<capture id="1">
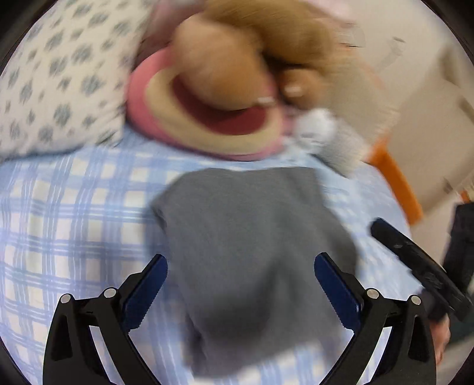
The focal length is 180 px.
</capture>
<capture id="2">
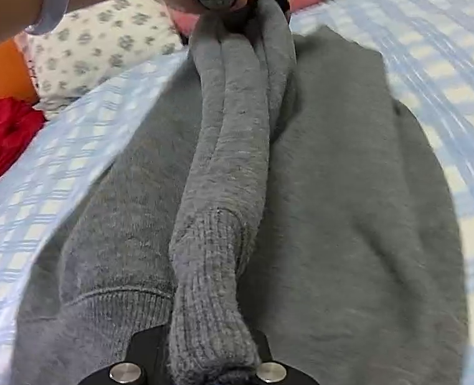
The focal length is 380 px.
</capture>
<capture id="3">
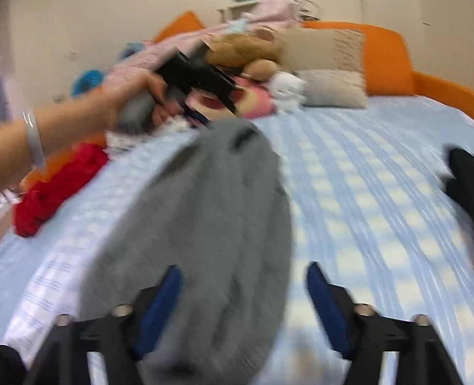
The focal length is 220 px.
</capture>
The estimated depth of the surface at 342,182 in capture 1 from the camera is fifty-four centimetres.
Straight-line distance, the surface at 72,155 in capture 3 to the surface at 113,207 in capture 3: ninety-six centimetres.
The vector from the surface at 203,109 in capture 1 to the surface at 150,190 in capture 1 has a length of fourteen centimetres.
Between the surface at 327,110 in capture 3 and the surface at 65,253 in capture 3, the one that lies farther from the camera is the surface at 327,110 in capture 3.
